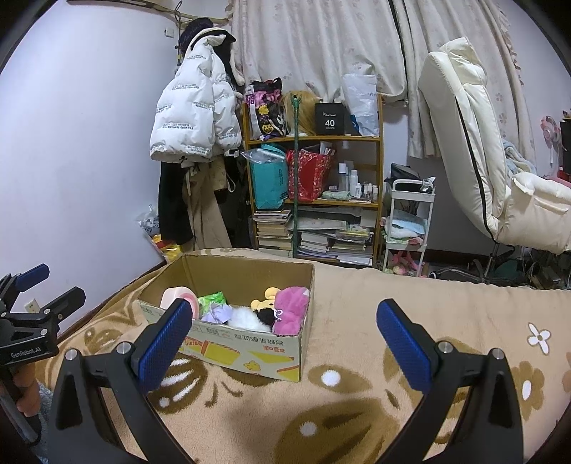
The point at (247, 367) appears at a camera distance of 26.3 centimetres.
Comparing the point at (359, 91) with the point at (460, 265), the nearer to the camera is the point at (359, 91).
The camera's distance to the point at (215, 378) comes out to 26.7 centimetres.
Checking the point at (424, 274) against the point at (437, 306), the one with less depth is the point at (437, 306).
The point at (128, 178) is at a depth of 101.2 centimetres.
